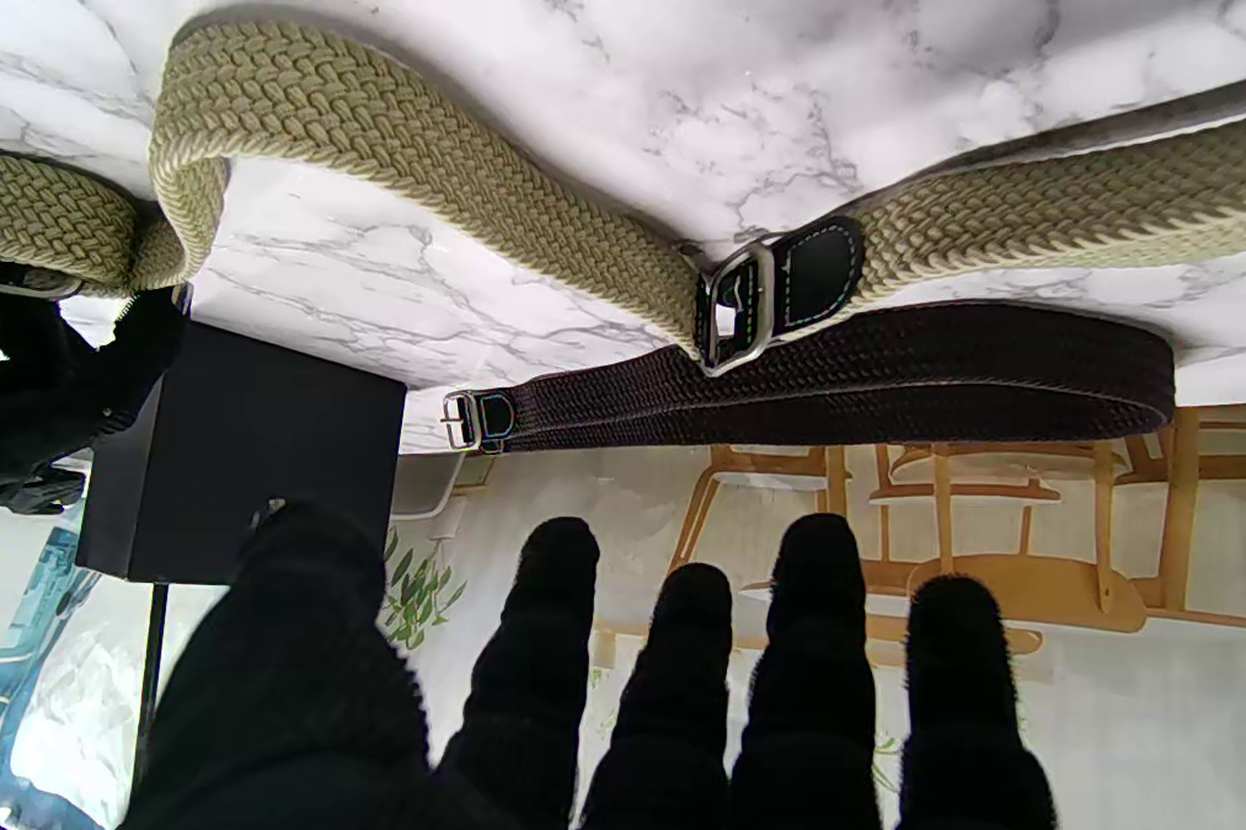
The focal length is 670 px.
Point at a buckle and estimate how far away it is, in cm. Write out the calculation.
Position in the image: (749, 266)
Opposite edges: (736, 367), (741, 248)
Apparent size = √((741 − 736)² + (367 − 248)²) = 119 px
Real size ≈ 4.2 cm
Depth = focal length × real size ÷ apparent size = 670 × 4.2 ÷ 119 = 23.6 cm
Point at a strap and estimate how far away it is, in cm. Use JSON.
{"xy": [978, 370], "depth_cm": 26.3}
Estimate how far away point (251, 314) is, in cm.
35.8
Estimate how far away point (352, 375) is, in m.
0.446
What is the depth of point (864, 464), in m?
0.664
